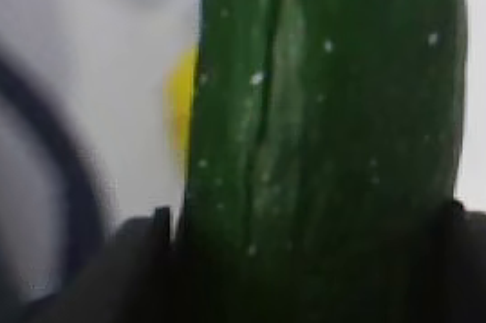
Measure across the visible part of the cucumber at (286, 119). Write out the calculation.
True size ~ 3.3 cm
Endpoints: (194, 111), (458, 135)
Size in pixels = sqrt((458 - 194)**2 + (135 - 111)**2) = 265 px
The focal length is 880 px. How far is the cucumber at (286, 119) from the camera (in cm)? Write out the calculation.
Distance = focal length * true size / size in pixels = 880 * 3.3 / 265 = 11.0 cm
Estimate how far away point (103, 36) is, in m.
0.33
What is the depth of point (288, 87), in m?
0.10
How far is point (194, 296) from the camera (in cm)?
10.9
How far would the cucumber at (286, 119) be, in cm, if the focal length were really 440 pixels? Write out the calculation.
Distance = focal length * true size / size in pixels = 440 * 3.3 / 265 = 5.5 cm
